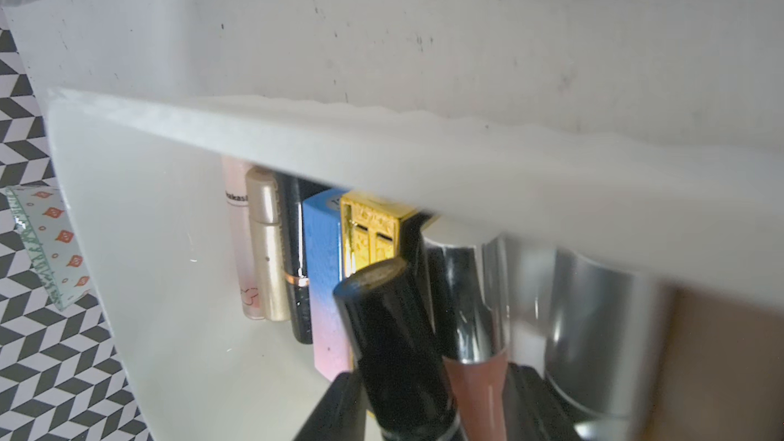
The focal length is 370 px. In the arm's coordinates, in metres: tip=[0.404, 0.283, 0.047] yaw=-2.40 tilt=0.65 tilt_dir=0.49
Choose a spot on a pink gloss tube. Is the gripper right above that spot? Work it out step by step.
Pink gloss tube: at (476, 400)
Going straight down, the gripper lands at: (430, 385)
Error right in the picture ≈ 0.009 m
Error up in the picture ≈ -0.005 m
Picture right, in the arm's axes = (cos(yaw), sin(yaw)) = (cos(-2.40), sin(-2.40)) = (-0.737, -0.675)
Picture up, in the arm's axes = (-sin(yaw), cos(yaw)) = (0.675, -0.737)
Move = error right * picture right + error up * picture up = 0.009 * (-0.737, -0.675) + (-0.005) * (0.675, -0.737) = (-0.010, -0.002) m
Target = tip + move = (0.404, 0.283) + (-0.010, -0.002) = (0.394, 0.281) m
Distance to move = sqrt((-0.010)^2 + (-0.002)^2) = 0.010 m
Lined up (within 0.02 m)? 0.010 < 0.02, so yes
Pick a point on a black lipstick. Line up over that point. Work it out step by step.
Black lipstick: at (399, 342)
Going straight down, the gripper lands at: (430, 385)
Error right in the picture ≈ -0.006 m
Error up in the picture ≈ 0.015 m
Picture right, in the arm's axes = (cos(yaw), sin(yaw)) = (cos(-2.40), sin(-2.40)) = (-0.737, -0.675)
Picture up, in the arm's axes = (-sin(yaw), cos(yaw)) = (0.675, -0.737)
Move = error right * picture right + error up * picture up = -0.006 * (-0.737, -0.675) + 0.015 * (0.675, -0.737) = (0.015, -0.007) m
Target = tip + move = (0.404, 0.283) + (0.015, -0.007) = (0.419, 0.276) m
Distance to move = sqrt(0.015^2 + (-0.007)^2) = 0.017 m
Lined up before the move (within 0.02 m)? 0.017 < 0.02, so yes
